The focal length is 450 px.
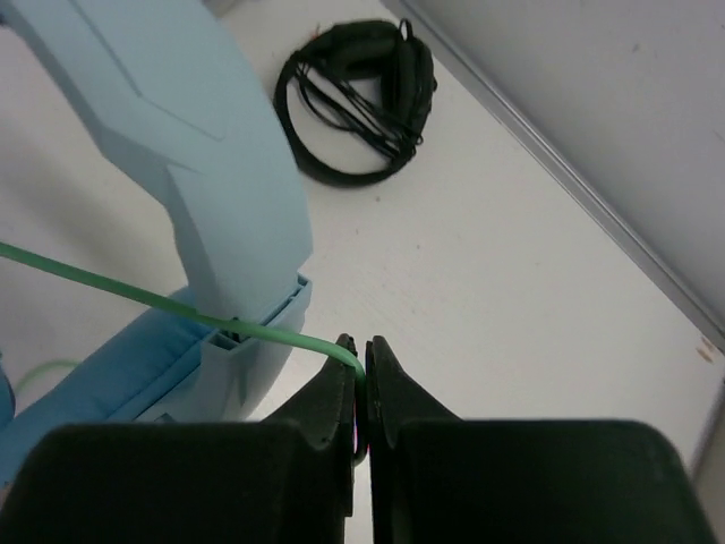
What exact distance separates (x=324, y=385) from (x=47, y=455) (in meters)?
0.068

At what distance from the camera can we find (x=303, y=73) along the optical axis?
1.575 feet

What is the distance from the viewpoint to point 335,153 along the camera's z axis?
49.4 centimetres

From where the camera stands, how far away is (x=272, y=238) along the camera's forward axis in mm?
115

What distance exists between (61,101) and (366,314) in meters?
0.358

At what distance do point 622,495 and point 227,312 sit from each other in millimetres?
99

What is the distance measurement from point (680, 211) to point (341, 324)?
0.478m

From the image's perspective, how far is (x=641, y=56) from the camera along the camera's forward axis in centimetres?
48.7

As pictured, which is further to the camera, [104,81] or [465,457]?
[104,81]

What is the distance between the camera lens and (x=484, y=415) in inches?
19.41

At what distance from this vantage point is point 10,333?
1.206 feet

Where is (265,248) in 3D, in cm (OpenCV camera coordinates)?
(-2.6, -0.7, 11.4)

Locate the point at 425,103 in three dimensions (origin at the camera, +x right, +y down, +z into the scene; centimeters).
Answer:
(6.1, -18.3, 47.4)

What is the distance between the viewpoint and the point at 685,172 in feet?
1.790

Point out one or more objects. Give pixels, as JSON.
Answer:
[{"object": "pale green cable", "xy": [136, 297]}]

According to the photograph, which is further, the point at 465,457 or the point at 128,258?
the point at 128,258

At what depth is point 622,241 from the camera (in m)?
0.617
